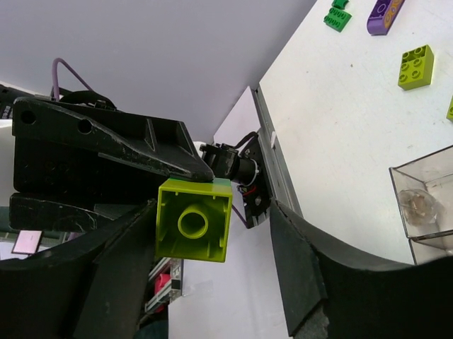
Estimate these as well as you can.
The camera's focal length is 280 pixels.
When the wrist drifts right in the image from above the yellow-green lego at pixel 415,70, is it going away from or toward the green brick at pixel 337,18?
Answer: away from
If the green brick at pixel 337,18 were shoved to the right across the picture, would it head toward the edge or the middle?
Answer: the edge
